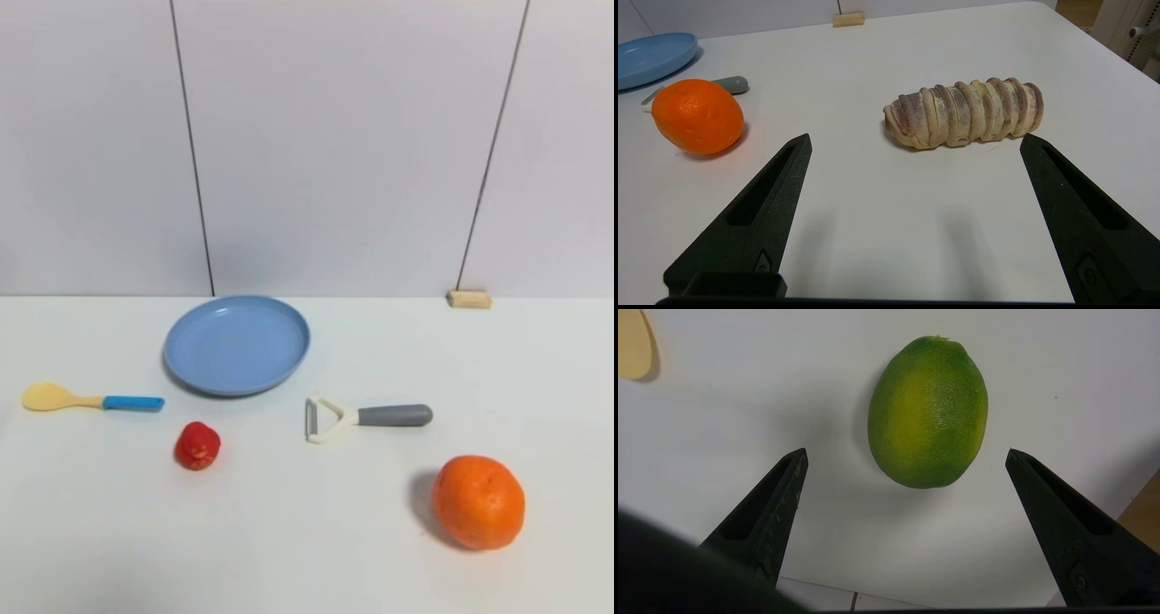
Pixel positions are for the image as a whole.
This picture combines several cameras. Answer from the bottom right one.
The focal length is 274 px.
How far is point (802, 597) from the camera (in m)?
0.291
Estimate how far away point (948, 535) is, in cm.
25.0
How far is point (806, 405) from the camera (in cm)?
20.3
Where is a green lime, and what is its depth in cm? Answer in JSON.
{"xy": [927, 410], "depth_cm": 12.9}
